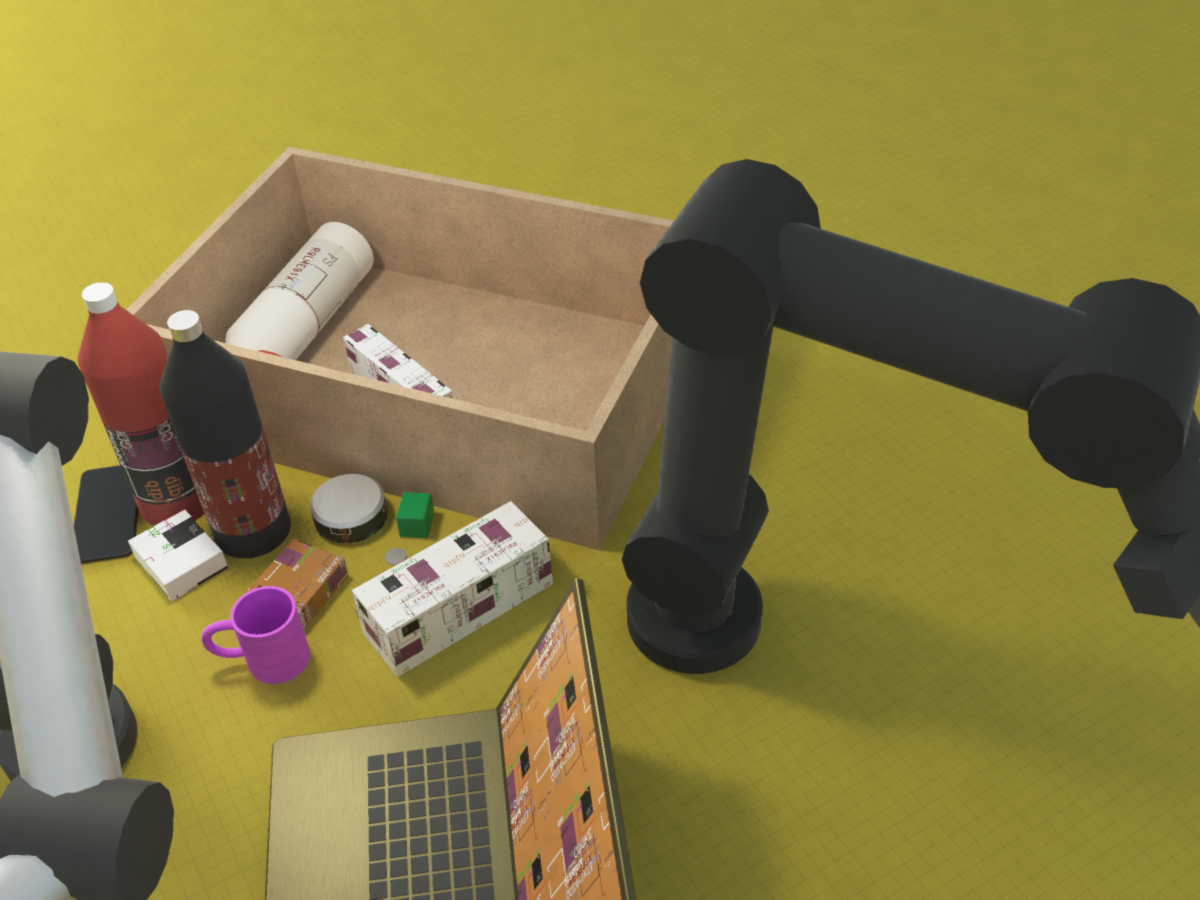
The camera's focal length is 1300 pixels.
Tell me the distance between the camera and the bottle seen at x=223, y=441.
1.35 m
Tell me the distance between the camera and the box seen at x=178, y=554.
1.44 m
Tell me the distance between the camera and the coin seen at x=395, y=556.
1.47 m
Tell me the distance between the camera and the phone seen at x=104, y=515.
1.52 m
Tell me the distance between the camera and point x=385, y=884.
1.18 m
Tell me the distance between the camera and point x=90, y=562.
1.48 m
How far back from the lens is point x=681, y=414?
1.13 m
